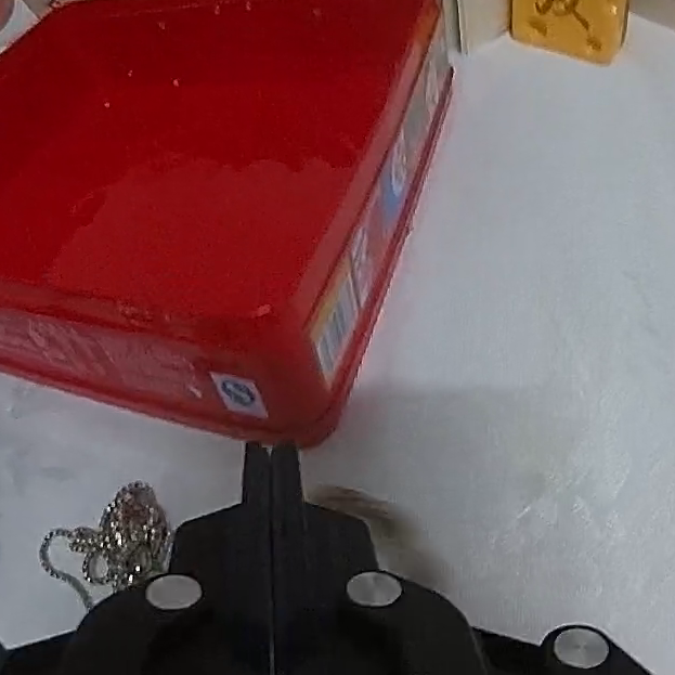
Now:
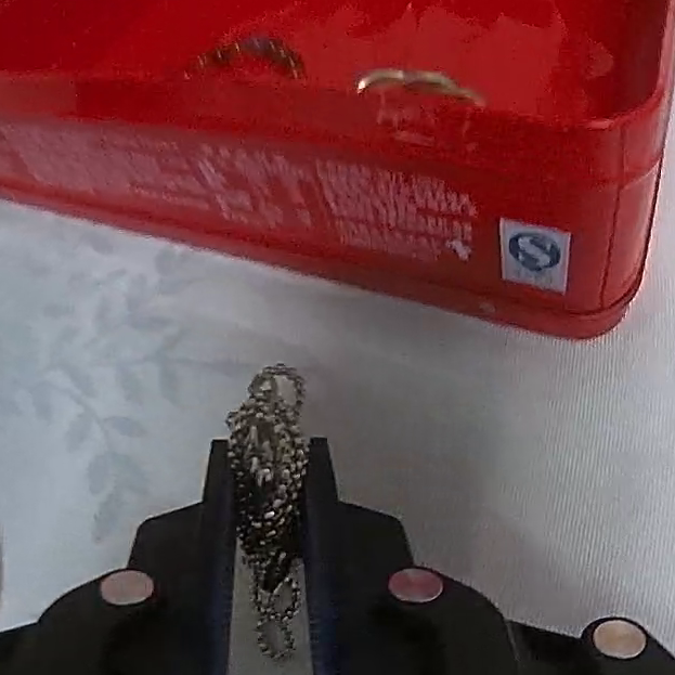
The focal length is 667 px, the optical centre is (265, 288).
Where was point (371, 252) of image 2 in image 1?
[145, 391]
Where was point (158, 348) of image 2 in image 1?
[12, 458]
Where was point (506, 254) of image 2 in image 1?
[222, 393]
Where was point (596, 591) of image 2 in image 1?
hidden
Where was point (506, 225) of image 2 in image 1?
[214, 376]
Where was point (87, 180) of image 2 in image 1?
out of view
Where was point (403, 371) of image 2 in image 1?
[172, 473]
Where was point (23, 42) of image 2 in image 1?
out of view
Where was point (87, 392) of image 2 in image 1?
out of view
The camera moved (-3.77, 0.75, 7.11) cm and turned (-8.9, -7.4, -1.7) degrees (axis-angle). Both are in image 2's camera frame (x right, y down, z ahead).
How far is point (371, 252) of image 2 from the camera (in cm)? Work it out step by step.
Match in image 1: (145, 391)
Lens distortion: small
Corrected for the turn = (145, 391) rotated by (8.9, 7.4, 1.7) degrees = (232, 283)
Parallax in x = 232 - 371 = -139 px
Pixels from centre = 232 - 265 = -33 px
Depth = (focal length * move right - pixels from centre * move ahead) / parallax = (667 * (-3.77) - (-33) * 7.11) / (-139) = (-2514.59 - (-234.63)) / (-139) = -2279.96 / (-139) = 16.4 cm
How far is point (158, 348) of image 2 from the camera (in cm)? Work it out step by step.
Match in image 1: (12, 458)
Lens distortion: too large to triangulate
Estimated depth ~ 18.6 cm
